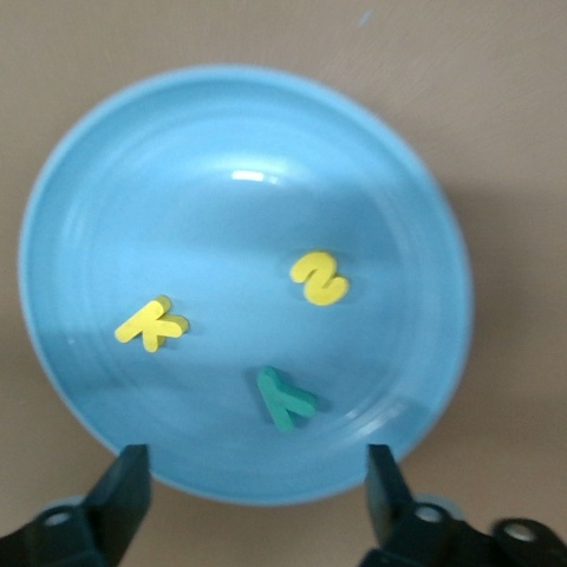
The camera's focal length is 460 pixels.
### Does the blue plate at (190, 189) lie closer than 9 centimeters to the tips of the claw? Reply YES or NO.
NO

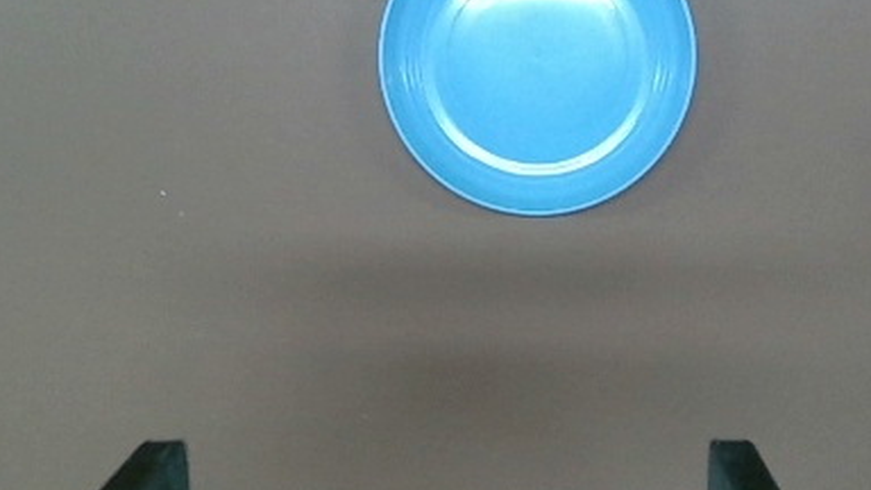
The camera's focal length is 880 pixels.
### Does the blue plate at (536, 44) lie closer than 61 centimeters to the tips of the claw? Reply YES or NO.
YES

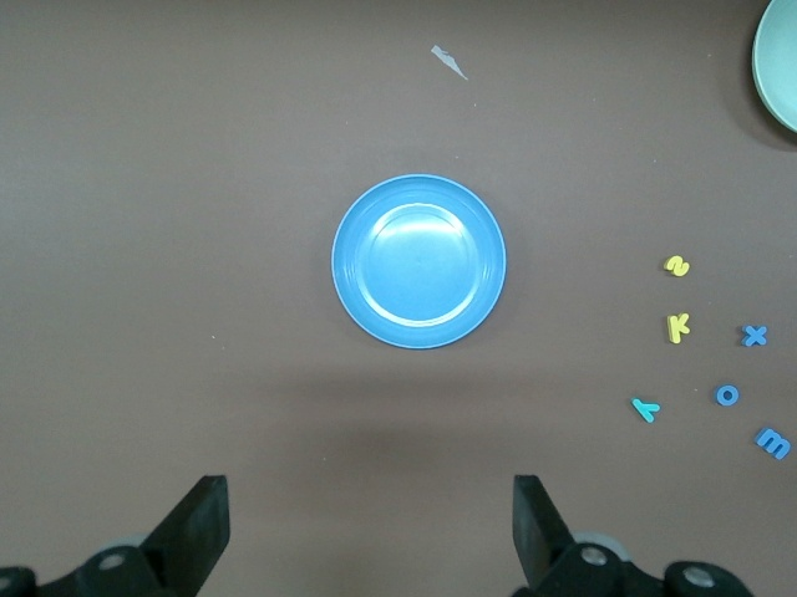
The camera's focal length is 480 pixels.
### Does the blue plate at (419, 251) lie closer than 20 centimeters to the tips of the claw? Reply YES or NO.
NO

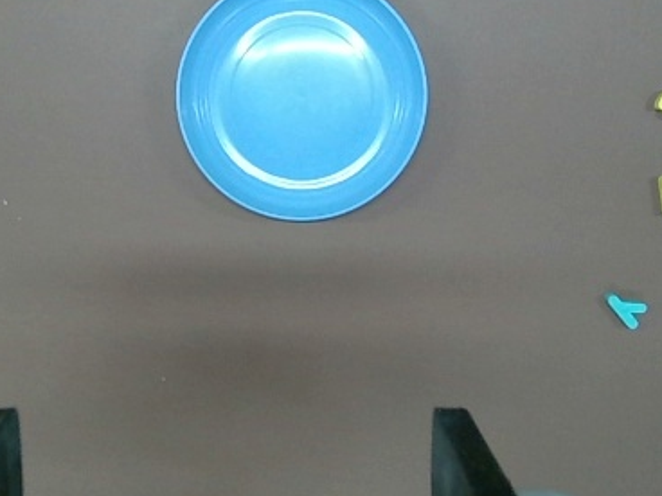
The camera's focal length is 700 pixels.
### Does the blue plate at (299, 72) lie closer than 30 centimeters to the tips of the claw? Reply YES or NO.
NO

